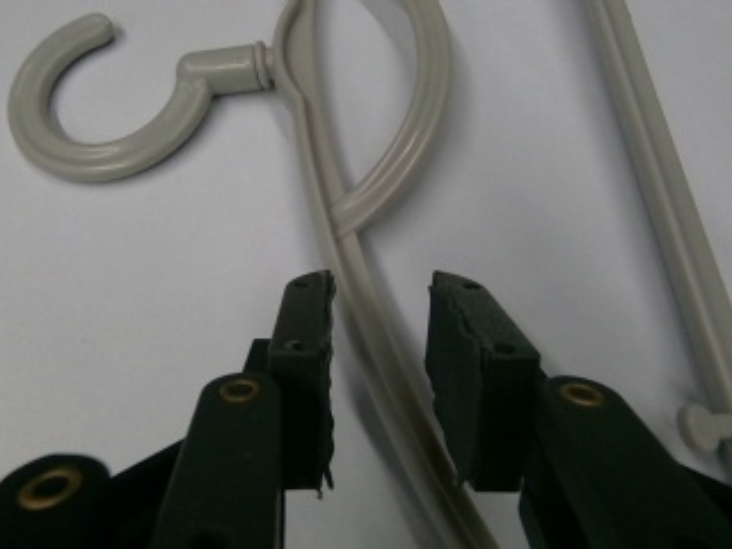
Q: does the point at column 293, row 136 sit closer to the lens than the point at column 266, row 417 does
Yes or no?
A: no
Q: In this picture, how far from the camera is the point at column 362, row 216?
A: ~5.2 in
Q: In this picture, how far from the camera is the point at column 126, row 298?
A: ~5.1 in
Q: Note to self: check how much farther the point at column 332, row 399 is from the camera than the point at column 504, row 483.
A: ~1.8 in
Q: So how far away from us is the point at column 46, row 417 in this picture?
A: ~4.7 in
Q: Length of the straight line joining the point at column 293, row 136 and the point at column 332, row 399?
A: ~3.1 in
